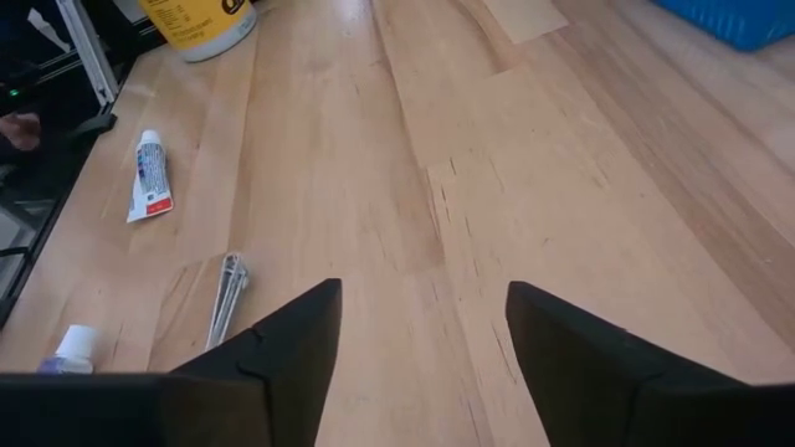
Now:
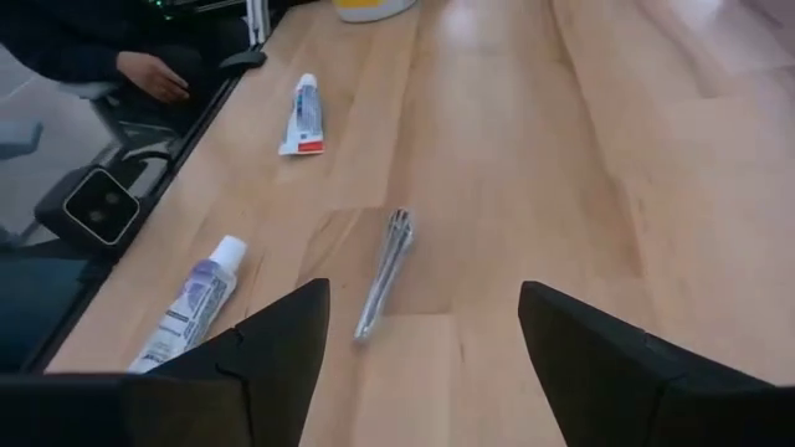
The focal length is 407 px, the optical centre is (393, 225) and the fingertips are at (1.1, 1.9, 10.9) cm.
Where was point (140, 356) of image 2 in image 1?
out of view
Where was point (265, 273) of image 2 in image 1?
[123, 346]
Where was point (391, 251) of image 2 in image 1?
[225, 298]
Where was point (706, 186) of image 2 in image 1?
[496, 162]
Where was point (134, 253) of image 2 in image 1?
out of view
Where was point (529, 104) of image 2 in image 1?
[353, 114]
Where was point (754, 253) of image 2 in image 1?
[532, 220]
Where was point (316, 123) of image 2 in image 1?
[160, 181]
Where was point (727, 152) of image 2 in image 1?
[513, 123]
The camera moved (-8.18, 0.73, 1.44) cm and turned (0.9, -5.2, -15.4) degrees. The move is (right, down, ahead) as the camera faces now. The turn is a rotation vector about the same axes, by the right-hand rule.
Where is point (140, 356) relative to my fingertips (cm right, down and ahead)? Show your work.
In image 1: out of view, so can't triangulate
Depth ≈ 21.9 cm
Right of the camera ≈ -13.8 cm
Down from the camera ≈ 7.1 cm
Offset = (right, down, depth) − fingertips = (-13.8, 7.1, 21.9) − (1.1, 1.9, 10.9) = (-14.9, 5.2, 11.0) cm
Between the fingers? no
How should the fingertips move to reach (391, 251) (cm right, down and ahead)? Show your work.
In image 1: (225, 298)
Lens distortion: small
Without the rotation = (225, 298) rotated by (-0.9, 5.2, 15.4) degrees = (253, 261)
Shift in x = 253 − 391 = -138 px
Pixels from centre = 253 − 393 = -140 px
Depth = (focal length × move right − pixels from centre × move ahead) ÷ shift = (407 × (-8.18) − (-140) × 1.44) ÷ (-138) = (-3329.26 − (-201.6)) ÷ (-138) = -3127.66 ÷ (-138) = 22.7 cm
Right of the camera = (x − centre x) × depth ÷ focal length = (391 − 393) × 22.7 ÷ 407 = -0.1 cm
Down from the camera = (y − centre y) × depth ÷ focal length = (251 − 225) × 22.7 ÷ 407 = 1.5 cm
Offset = (right, down, depth) − fingertips = (-0.1, 1.5, 22.7) − (1.1, 1.9, 10.9) = (-1.2, -0.4, 11.8) cm
Between the fingers? no
